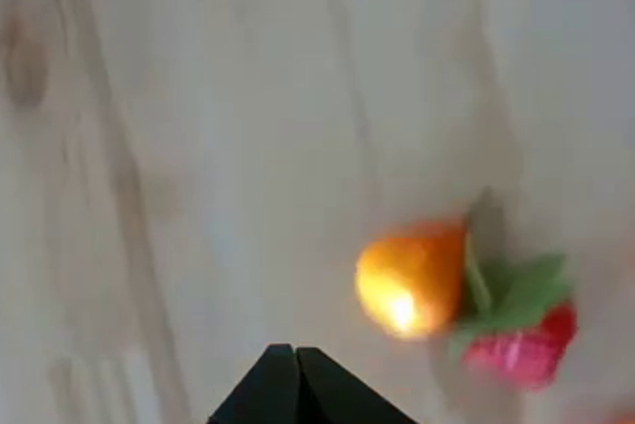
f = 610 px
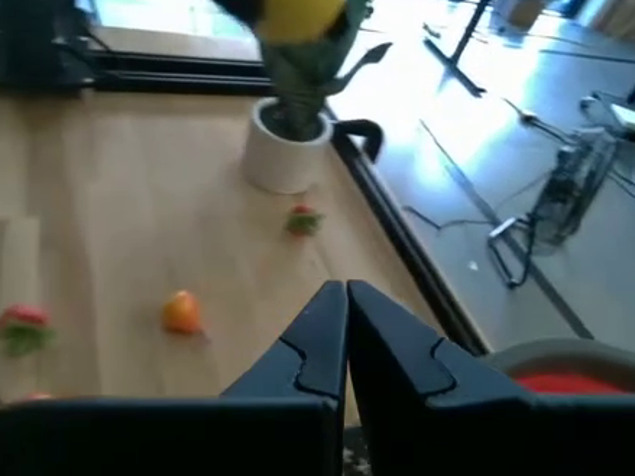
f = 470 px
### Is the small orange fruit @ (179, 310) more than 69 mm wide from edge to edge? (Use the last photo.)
nope

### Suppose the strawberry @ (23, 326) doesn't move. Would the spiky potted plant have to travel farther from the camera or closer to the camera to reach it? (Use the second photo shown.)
closer

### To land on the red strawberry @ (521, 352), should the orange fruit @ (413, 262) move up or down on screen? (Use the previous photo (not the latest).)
down

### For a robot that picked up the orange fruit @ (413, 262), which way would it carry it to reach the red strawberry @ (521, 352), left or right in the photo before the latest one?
right

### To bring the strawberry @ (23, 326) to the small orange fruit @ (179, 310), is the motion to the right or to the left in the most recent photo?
right

